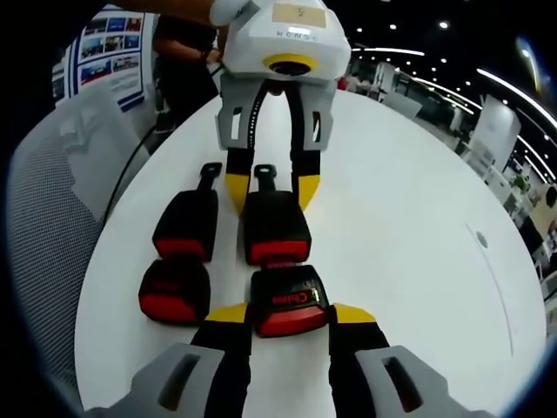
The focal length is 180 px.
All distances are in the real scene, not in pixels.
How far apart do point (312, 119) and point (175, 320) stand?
0.197 m

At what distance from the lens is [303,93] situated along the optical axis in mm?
133

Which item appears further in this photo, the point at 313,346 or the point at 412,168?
the point at 412,168

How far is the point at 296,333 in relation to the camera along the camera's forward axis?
10.9cm

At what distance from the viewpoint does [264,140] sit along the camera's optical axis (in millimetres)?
324

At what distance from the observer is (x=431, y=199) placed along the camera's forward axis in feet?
0.863

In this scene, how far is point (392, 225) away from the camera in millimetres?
206

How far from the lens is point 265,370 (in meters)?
0.097

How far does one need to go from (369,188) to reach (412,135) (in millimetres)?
580

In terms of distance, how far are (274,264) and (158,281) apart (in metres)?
0.092

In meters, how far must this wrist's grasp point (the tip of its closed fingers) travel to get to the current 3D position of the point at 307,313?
0.022

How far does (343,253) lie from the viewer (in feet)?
0.567

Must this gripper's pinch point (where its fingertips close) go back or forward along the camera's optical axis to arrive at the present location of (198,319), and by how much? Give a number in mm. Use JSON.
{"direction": "back", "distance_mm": 23}

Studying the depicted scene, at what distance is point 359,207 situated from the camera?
0.729 feet

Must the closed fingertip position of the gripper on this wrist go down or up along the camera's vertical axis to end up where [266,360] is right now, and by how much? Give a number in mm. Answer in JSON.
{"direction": "down", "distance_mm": 42}

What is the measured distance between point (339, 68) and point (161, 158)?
0.316 metres

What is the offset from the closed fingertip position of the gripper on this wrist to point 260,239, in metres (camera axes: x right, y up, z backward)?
(-0.022, 0.043, -0.012)

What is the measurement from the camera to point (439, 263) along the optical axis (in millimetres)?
170

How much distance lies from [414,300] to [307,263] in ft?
0.398

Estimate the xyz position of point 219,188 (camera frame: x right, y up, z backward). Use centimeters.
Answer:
(-8.1, 3.4, -22.0)

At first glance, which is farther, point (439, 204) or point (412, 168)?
point (412, 168)

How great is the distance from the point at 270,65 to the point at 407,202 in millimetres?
269

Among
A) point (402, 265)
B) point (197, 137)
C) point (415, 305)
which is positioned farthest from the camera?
point (197, 137)

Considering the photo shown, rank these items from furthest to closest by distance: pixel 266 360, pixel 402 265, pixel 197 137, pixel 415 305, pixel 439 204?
pixel 197 137 > pixel 439 204 > pixel 402 265 > pixel 415 305 > pixel 266 360

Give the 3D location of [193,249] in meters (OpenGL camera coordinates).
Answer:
(-0.072, -0.027, -0.132)

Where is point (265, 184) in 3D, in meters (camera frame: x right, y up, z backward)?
(-0.024, 0.038, -0.221)
